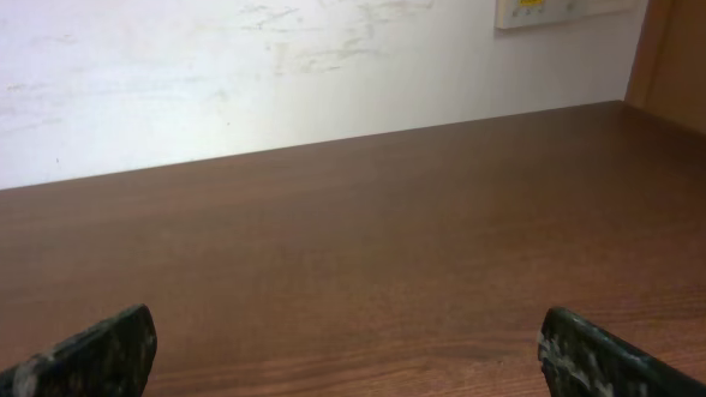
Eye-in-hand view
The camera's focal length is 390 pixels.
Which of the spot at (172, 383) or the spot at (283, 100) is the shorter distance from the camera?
The spot at (172, 383)
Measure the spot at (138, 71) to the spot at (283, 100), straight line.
Roughly 20.3 cm
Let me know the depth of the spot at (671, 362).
Roughly 25.7 cm
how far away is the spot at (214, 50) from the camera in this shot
Roughly 53.2 cm
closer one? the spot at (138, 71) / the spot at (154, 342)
The spot at (154, 342)
